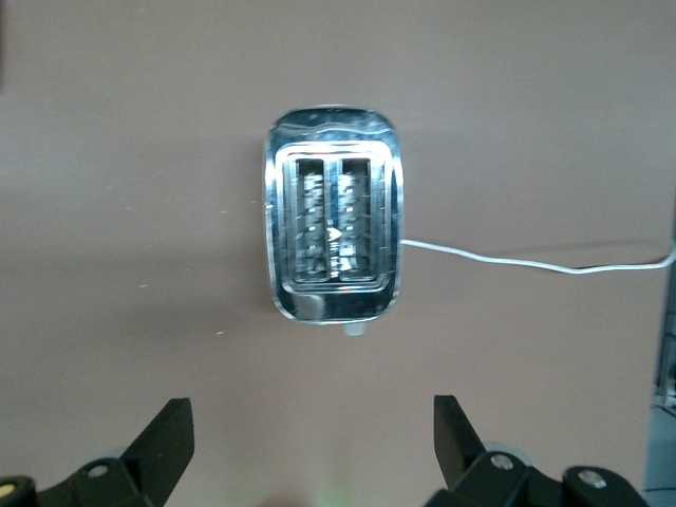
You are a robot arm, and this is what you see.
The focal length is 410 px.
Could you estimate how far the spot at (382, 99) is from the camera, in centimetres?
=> 61.9 cm
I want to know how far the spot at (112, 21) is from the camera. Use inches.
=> 23.0 in
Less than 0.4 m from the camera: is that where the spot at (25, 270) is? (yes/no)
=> no
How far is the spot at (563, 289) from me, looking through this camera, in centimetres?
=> 68.0 cm
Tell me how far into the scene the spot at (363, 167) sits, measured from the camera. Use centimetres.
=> 47.8 cm
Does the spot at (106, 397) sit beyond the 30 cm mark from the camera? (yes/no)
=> yes
